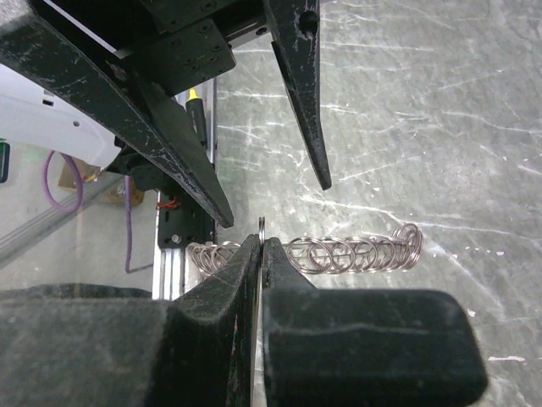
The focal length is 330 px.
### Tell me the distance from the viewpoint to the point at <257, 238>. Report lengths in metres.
0.15 m

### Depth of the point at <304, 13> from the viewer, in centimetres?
11 cm

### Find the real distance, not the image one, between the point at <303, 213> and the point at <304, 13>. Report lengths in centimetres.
32 cm

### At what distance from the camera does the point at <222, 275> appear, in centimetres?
10 cm

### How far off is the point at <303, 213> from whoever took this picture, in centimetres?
42 cm

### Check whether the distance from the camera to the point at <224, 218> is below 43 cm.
yes

